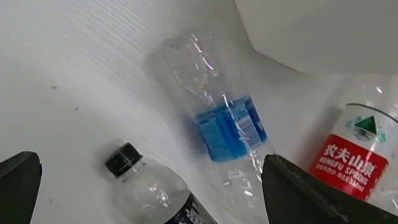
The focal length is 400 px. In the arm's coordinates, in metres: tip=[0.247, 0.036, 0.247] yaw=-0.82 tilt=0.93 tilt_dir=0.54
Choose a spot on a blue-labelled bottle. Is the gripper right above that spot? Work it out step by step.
Blue-labelled bottle: at (222, 124)
Going straight down, the gripper lands at: (91, 138)
Error right in the image ~ 0.108 m
Error up in the image ~ 0.014 m
Image right, in the arm's axes = (cos(yaw), sin(yaw)) = (cos(-0.82), sin(-0.82)) = (0.682, -0.731)
Image up, in the arm's axes = (-sin(yaw), cos(yaw)) = (0.731, 0.682)
Move = error right * image right + error up * image up = 0.108 * (0.682, -0.731) + 0.014 * (0.731, 0.682) = (0.084, -0.069) m
New position = tip + move = (0.247, 0.036) + (0.084, -0.069) = (0.331, -0.033) m
Length of the move = sqrt(0.084**2 + (-0.069)**2) = 0.109 m
Lined up (within 0.02 m)? 0.109 >= 0.02, so no
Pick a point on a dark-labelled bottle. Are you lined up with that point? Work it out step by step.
Dark-labelled bottle: at (176, 221)
Going straight down, the gripper lands at: (91, 138)
Error right in the image ~ 0.068 m
Error up in the image ~ -0.069 m
Image right, in the arm's axes = (cos(yaw), sin(yaw)) = (cos(-0.82), sin(-0.82)) = (0.682, -0.731)
Image up, in the arm's axes = (-sin(yaw), cos(yaw)) = (0.731, 0.682)
Move = error right * image right + error up * image up = 0.068 * (0.682, -0.731) + (-0.069) * (0.731, 0.682) = (-0.004, -0.097) m
New position = tip + move = (0.247, 0.036) + (-0.004, -0.097) = (0.243, -0.061) m
Length of the move = sqrt((-0.004)**2 + (-0.097)**2) = 0.097 m
Lined up (within 0.02 m)? 0.097 >= 0.02, so no
